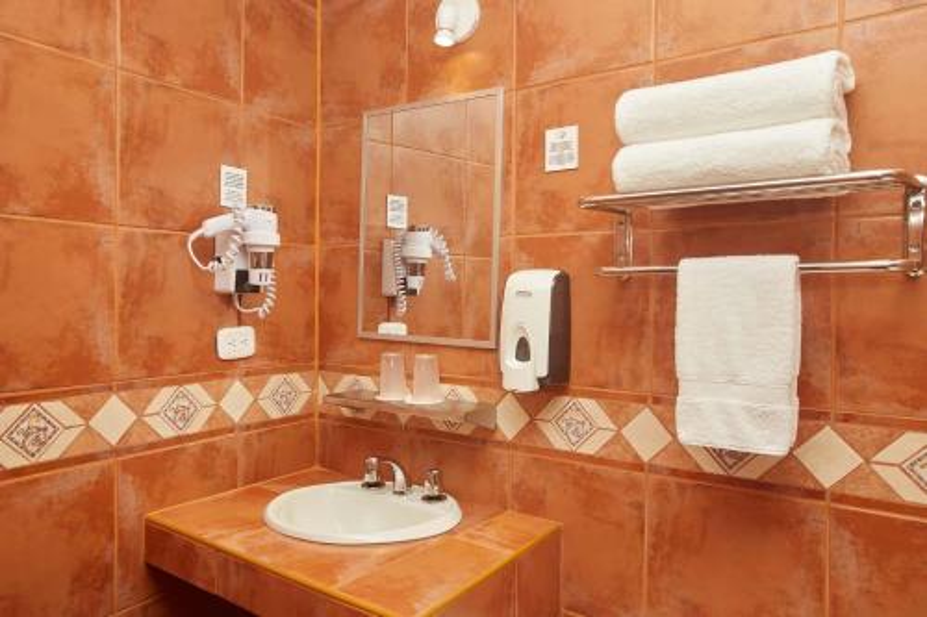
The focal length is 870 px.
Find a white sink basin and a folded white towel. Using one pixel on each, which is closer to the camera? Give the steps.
White sink basin: pixel (358, 514), depth ≈ 188.5 cm
Folded white towel: pixel (738, 100), depth ≈ 140.6 cm
Comparison: 140.6 < 188.5
Closer: folded white towel
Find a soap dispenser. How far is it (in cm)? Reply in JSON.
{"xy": [534, 330], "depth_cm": 168.3}
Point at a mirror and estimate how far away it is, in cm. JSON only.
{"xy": [432, 221], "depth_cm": 191.7}
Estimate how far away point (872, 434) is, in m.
1.44
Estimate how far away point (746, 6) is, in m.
1.53
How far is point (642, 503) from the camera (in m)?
1.64
